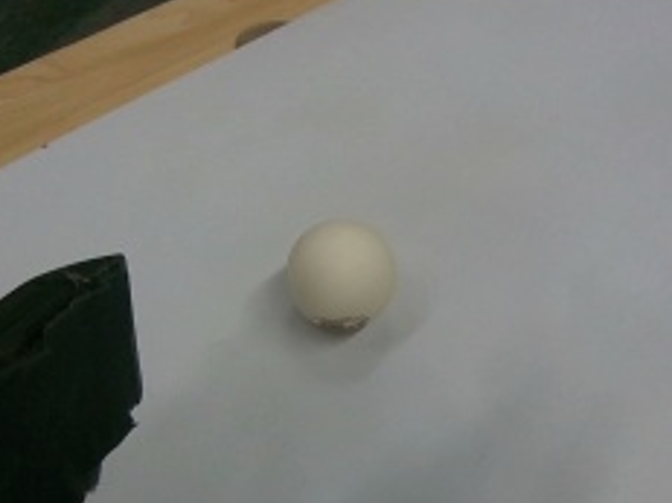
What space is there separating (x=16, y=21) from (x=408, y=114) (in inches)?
59.14

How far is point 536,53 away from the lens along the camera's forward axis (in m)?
0.352

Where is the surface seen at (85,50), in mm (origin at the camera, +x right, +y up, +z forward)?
(-150, 121, 394)

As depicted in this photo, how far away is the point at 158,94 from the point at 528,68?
0.650ft

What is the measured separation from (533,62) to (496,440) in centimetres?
22.4

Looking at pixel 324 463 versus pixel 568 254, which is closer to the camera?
pixel 324 463

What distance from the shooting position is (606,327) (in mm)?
238

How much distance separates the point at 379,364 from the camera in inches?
9.11

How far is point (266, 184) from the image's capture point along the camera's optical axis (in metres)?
0.291

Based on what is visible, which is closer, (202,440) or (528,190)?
(202,440)

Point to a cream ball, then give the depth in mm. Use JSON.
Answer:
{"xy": [341, 271], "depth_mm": 217}

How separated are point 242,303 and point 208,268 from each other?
2.3cm

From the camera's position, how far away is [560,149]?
0.989ft

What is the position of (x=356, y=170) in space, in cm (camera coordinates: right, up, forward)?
(1.0, 3.8, 29.6)

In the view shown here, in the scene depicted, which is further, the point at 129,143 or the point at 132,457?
the point at 129,143

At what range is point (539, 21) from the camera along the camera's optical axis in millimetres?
372

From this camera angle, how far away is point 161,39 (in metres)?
0.401

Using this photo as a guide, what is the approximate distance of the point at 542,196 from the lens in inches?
11.12
